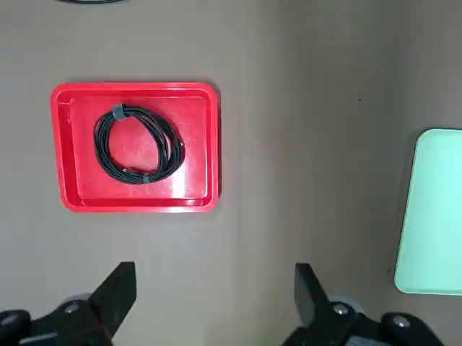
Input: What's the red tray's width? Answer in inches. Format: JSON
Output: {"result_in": 13.0}
